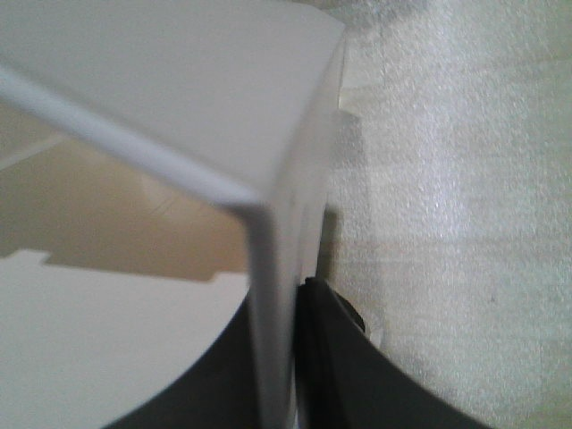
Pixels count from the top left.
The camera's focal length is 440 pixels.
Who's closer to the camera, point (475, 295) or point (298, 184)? point (298, 184)
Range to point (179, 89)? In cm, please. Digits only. 8.5
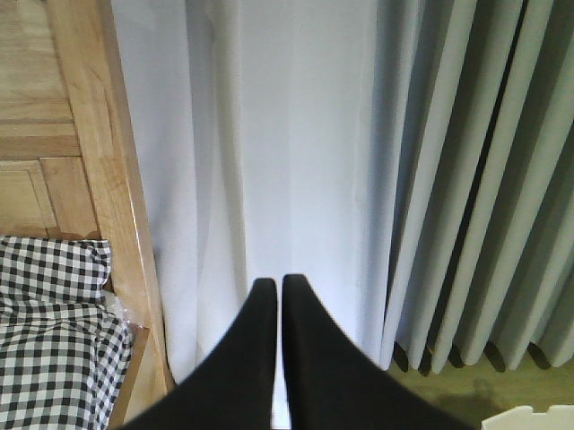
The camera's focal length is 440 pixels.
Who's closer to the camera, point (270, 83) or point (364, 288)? point (270, 83)
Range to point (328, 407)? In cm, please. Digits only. 6.3
